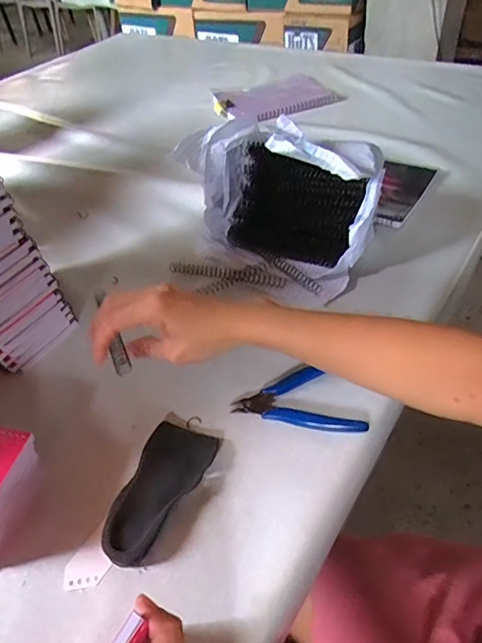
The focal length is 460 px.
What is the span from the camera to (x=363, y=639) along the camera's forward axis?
43.3 cm

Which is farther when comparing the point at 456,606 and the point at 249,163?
the point at 249,163

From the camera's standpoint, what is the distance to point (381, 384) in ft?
1.234

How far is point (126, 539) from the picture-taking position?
35.4 centimetres

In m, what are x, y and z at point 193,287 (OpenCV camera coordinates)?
(-0.058, -0.042, 0.569)

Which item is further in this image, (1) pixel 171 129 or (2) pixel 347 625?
(1) pixel 171 129

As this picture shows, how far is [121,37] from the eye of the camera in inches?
76.42

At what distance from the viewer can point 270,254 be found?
1.902 feet

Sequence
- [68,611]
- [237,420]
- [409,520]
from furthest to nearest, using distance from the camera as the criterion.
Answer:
[409,520]
[237,420]
[68,611]

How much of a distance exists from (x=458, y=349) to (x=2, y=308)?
1.381 ft

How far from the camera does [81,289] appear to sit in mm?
593

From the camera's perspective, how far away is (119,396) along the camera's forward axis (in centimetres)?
46.2

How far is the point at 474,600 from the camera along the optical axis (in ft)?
1.340

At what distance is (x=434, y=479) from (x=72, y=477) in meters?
1.007

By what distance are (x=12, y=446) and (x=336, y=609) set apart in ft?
1.121

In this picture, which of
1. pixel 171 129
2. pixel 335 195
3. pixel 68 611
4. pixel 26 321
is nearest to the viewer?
pixel 68 611

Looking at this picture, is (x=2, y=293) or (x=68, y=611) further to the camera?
(x=2, y=293)

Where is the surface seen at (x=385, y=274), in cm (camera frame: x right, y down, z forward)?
(16.8, -5.5, 54.2)

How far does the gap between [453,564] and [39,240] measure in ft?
2.215

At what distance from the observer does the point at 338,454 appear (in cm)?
39.5

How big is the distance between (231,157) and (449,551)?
497 mm

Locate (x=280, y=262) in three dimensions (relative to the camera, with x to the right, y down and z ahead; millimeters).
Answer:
(48, -71, 565)

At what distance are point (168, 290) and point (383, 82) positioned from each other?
779 millimetres
